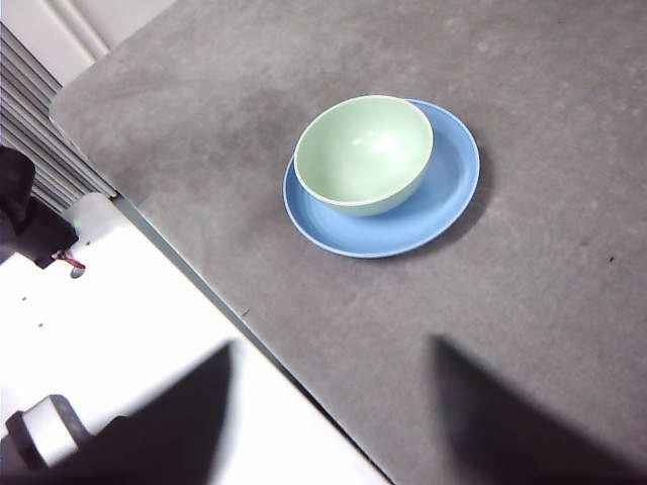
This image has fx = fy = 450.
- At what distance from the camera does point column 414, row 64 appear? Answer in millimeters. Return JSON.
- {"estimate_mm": 558}
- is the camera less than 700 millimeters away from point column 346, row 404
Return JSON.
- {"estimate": true}
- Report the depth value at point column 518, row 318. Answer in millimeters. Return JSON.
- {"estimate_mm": 379}
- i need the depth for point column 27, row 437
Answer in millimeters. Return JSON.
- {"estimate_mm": 343}
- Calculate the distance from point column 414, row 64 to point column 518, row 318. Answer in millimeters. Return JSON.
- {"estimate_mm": 337}
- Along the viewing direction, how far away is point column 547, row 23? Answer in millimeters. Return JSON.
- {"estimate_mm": 534}
